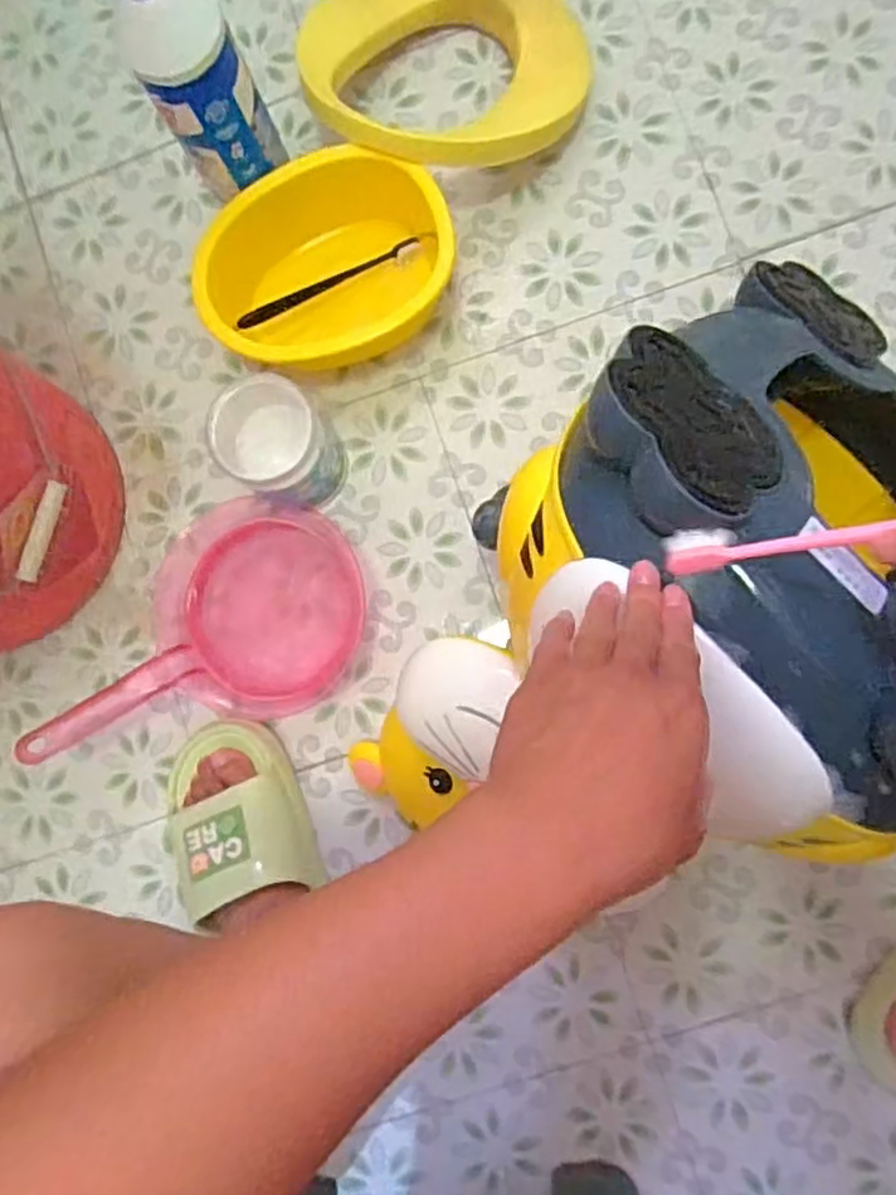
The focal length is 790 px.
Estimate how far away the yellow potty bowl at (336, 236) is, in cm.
65.8
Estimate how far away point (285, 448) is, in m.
0.594
